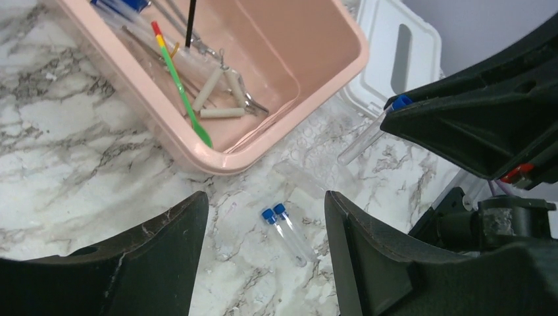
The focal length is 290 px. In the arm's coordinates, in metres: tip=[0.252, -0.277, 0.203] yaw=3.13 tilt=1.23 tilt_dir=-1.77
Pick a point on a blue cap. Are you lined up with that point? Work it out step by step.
Blue cap: pixel (268, 215)
Going straight down, the gripper lands at: (194, 226)
Error right in the image: about 0.083 m
Error up in the image: about 0.014 m
Image right, in the arm's axes = (cos(yaw), sin(yaw)) = (cos(3.13), sin(3.13)) = (-1.000, 0.012)
Image up, in the arm's axes = (-sin(yaw), cos(yaw)) = (-0.012, -1.000)
Move = error right * image right + error up * image up = 0.083 * (-1.000, 0.012) + 0.014 * (-0.012, -1.000) = (-0.083, -0.013) m
Goal = tip + move = (0.252, -0.277) + (-0.083, -0.013) = (0.169, -0.290) m
Distance to move = sqrt((-0.083)^2 + (-0.013)^2) = 0.084 m
Lined up (within 0.02 m)? 0.084 >= 0.02, so no
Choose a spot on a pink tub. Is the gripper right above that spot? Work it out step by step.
Pink tub: pixel (295, 43)
Going straight down, the gripper lands at: (194, 226)
Error right in the image: about 0.080 m
Error up in the image: about 0.204 m
Image right, in the arm's axes = (cos(yaw), sin(yaw)) = (cos(3.13), sin(3.13)) = (-1.000, 0.012)
Image up, in the arm's axes = (-sin(yaw), cos(yaw)) = (-0.012, -1.000)
Move = error right * image right + error up * image up = 0.080 * (-1.000, 0.012) + 0.204 * (-0.012, -1.000) = (-0.082, -0.203) m
Goal = tip + move = (0.252, -0.277) + (-0.082, -0.203) = (0.170, -0.480) m
Distance to move = sqrt((-0.082)^2 + (-0.203)^2) = 0.219 m
Lined up (within 0.02 m)? 0.219 >= 0.02, so no
